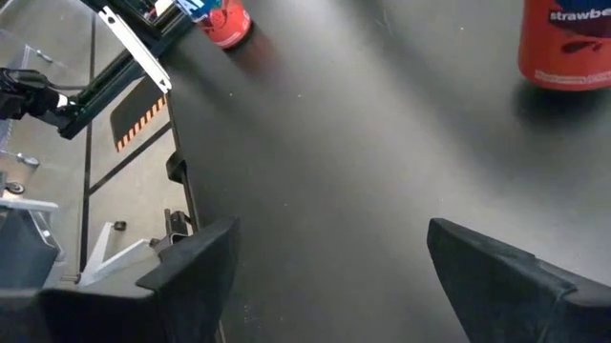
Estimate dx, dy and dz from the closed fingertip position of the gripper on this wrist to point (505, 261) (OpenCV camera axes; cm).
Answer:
(3.5, 0.2, -3.8)

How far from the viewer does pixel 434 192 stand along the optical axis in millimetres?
244

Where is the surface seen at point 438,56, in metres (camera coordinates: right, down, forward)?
(0.123, -0.110, 0.287)

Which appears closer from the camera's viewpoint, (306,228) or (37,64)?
(306,228)

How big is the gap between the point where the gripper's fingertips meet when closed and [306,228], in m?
0.183

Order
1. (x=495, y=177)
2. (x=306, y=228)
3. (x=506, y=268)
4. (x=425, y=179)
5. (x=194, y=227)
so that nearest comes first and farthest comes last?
(x=506, y=268), (x=495, y=177), (x=425, y=179), (x=306, y=228), (x=194, y=227)

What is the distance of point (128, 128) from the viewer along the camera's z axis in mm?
2259

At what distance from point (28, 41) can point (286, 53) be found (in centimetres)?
537.9

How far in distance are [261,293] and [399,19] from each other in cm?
31.3

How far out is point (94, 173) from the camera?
227.0cm

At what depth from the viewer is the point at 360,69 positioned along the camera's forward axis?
32.7cm

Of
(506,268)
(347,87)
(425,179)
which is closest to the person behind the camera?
(506,268)

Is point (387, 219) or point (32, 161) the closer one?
point (387, 219)

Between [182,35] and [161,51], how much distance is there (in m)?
0.048

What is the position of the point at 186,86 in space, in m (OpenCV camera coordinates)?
(-0.190, -0.138, 0.484)

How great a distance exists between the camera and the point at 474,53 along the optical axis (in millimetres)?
270

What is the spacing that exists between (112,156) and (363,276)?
97.33 inches

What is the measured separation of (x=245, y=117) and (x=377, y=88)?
6.65 inches

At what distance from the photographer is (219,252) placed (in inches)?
3.30

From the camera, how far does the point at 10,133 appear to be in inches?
138.49

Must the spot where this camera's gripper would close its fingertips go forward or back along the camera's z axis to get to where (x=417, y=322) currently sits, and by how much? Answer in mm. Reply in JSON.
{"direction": "forward", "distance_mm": 108}

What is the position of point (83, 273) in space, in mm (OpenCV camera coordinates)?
(-1187, 532, 1618)

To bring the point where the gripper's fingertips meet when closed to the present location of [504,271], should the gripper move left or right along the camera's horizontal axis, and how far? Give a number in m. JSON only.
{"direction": "right", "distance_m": 0.035}

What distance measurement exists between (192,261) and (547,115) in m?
0.263

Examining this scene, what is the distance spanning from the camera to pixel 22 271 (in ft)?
3.876

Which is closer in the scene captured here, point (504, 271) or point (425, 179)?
point (504, 271)

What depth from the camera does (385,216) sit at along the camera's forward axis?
25.7 centimetres
